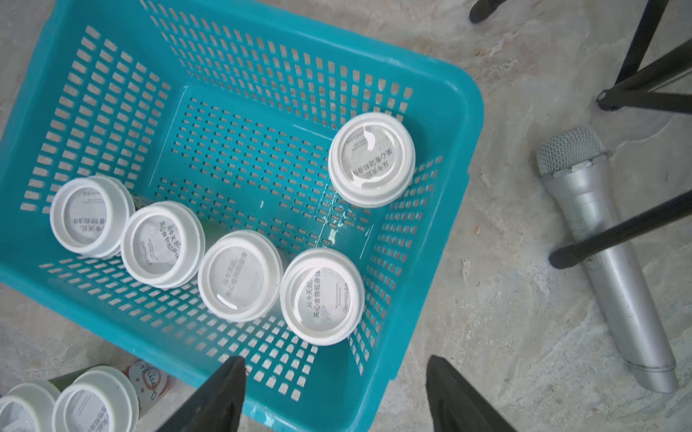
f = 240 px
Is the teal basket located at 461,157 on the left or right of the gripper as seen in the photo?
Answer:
Going by the photo, right.
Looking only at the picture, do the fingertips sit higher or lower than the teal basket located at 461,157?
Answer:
In the picture, the fingertips appear lower than the teal basket located at 461,157.
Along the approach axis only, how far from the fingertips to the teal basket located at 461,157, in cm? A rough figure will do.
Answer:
11cm in the pointing direction.
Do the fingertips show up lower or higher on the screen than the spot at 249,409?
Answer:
In the picture, the fingertips appear higher than the spot at 249,409.
